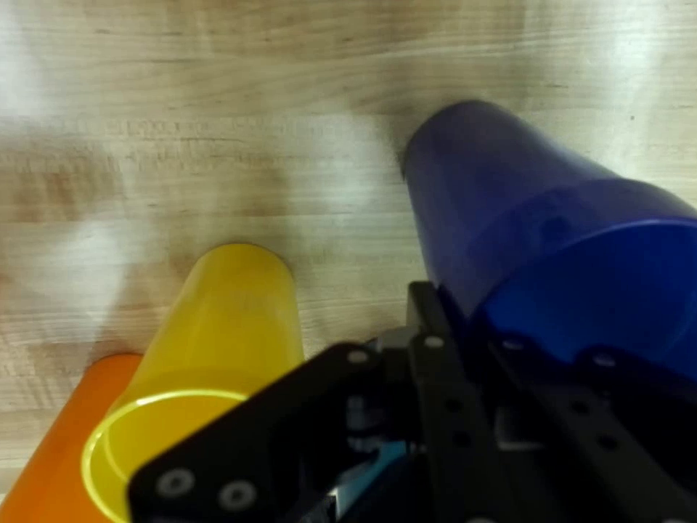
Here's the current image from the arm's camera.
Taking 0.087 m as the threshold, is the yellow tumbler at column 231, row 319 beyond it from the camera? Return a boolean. true
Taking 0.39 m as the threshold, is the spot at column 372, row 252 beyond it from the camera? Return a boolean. false
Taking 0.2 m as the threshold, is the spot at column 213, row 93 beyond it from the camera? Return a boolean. true
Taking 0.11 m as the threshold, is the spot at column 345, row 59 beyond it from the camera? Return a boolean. true
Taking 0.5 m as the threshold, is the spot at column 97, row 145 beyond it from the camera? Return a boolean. false
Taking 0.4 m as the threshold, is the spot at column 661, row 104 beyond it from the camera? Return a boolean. false
